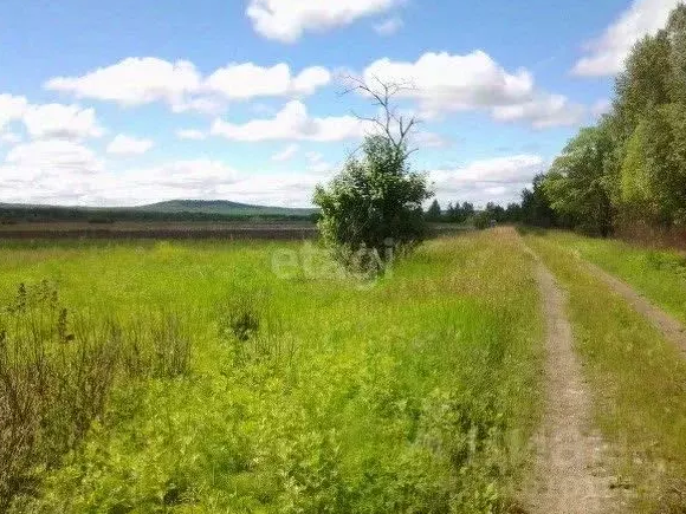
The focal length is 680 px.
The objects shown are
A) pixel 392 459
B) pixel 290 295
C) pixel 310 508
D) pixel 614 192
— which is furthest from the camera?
pixel 614 192

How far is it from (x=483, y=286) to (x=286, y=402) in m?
9.66

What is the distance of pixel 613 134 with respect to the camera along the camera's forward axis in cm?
4787

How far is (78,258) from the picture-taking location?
31800 mm

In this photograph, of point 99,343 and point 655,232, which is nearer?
point 99,343

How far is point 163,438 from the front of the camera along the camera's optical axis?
6663mm

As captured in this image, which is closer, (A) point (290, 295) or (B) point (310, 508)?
(B) point (310, 508)

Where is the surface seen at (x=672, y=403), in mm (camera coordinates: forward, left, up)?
(9001, -4331, -1930)

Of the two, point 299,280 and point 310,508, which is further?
point 299,280

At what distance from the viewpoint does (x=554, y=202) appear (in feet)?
225

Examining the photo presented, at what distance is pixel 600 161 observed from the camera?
59288 mm

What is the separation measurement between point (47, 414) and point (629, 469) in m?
6.06

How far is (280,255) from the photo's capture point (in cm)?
3020

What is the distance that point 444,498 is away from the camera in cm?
606

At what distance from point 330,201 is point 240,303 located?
10.3 meters

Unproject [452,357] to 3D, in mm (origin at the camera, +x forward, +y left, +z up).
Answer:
(9749, -1564, -1438)

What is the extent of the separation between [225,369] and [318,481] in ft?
12.3

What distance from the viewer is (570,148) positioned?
204 feet

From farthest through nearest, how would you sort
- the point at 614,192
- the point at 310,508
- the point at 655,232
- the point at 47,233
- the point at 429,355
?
1. the point at 47,233
2. the point at 614,192
3. the point at 655,232
4. the point at 429,355
5. the point at 310,508

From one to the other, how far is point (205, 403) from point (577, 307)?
11.9 m

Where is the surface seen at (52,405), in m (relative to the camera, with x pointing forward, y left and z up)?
(7.37, 3.17, -1.63)

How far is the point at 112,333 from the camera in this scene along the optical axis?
9515 mm

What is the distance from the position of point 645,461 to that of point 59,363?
7.04 metres
